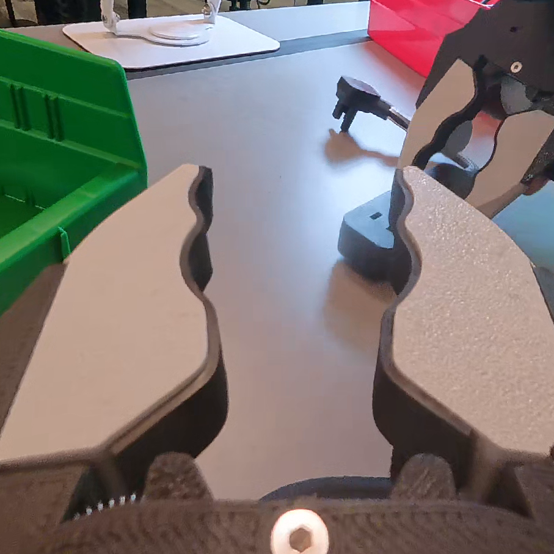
Prompt: Tell me how far into the scene point [127, 71] sits, measured from the camera.
Response: 19.2 inches

Prompt: What distance is point [311, 448] from the camera at?
Response: 8.3 inches

Prompt: Which one is closer to the lens, point [148, 195] or point [342, 367], in this image?
Response: Point [148, 195]

Prompt: Any idea how far point [127, 71] is from point [148, 195]?
Response: 17.3 inches

Prompt: Of point [343, 466] and point [487, 411], which lies nearer to the camera?
Response: Point [487, 411]

Prompt: What depth would a depth sensor at the camera report for point [345, 334]?
Response: 10.1 inches

